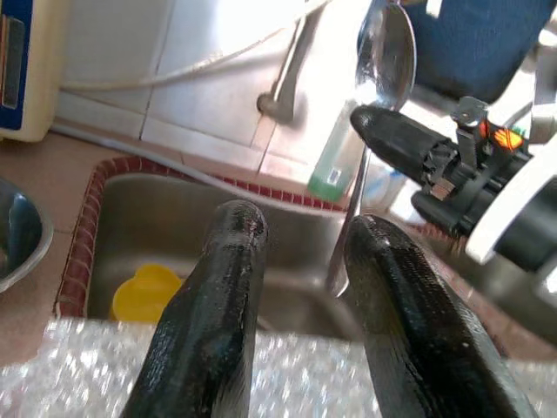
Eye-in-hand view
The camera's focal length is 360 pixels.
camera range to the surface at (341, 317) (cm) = 56.4
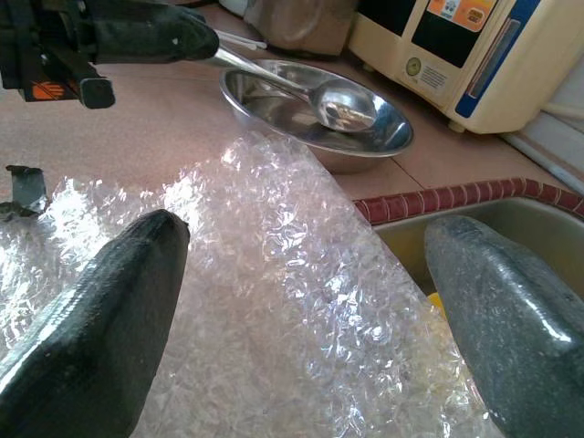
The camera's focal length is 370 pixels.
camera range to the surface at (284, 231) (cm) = 15.2
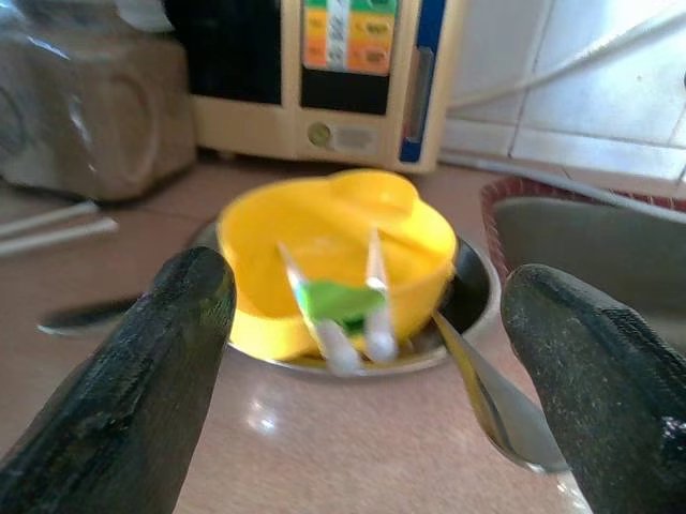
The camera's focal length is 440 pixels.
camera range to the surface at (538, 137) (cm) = 49.5
